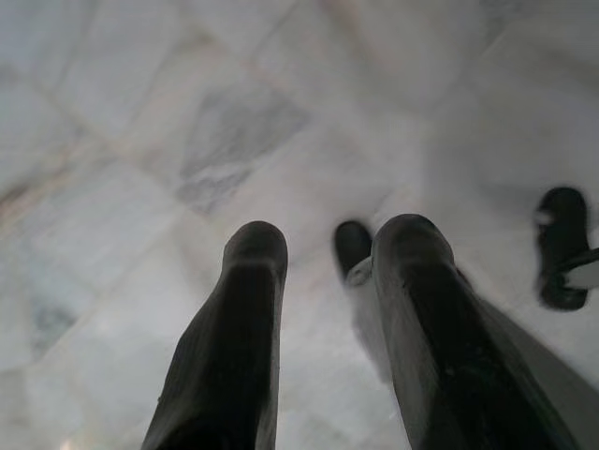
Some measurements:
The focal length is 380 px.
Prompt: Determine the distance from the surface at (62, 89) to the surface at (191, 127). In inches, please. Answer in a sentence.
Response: distance from the surface at (62, 89) to the surface at (191, 127) is roughly 9.3 inches

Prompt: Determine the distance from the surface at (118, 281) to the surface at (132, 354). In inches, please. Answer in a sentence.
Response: distance from the surface at (118, 281) to the surface at (132, 354) is roughly 5.3 inches

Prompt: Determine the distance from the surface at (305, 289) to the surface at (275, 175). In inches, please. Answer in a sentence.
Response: distance from the surface at (305, 289) to the surface at (275, 175) is roughly 7.6 inches

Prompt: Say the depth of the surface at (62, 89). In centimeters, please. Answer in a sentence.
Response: The surface at (62, 89) has a depth from the camera of 64.5 centimeters.

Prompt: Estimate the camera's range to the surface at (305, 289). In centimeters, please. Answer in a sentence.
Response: Measured from the camera, the surface at (305, 289) is 63.6 centimeters away.

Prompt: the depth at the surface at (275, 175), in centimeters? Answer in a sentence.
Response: The surface at (275, 175) sits 62.2 centimeters from the camera.

